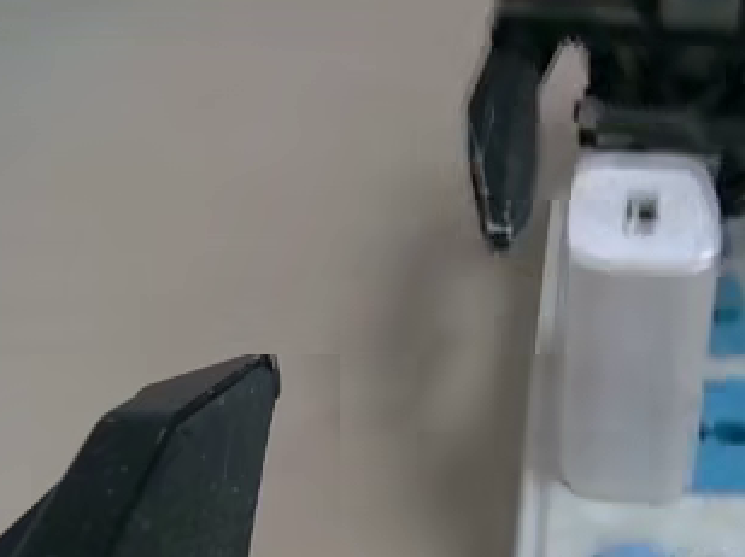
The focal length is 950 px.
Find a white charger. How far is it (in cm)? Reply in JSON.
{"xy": [640, 324], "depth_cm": 14.8}
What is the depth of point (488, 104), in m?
0.212
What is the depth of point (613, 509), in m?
0.166
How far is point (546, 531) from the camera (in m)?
0.162
